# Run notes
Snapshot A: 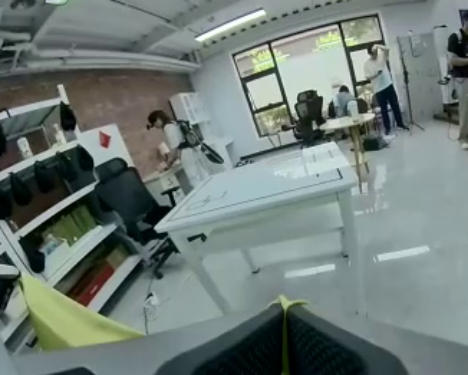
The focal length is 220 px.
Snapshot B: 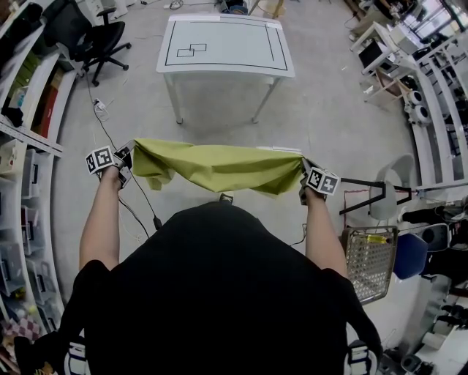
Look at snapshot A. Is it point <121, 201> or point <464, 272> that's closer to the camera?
point <464, 272>

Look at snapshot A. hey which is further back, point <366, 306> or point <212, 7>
point <212, 7>

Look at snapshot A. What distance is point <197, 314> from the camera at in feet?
around 5.3 ft

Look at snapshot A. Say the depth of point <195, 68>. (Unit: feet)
around 18.7 ft

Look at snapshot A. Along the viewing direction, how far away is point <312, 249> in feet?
around 5.6 ft

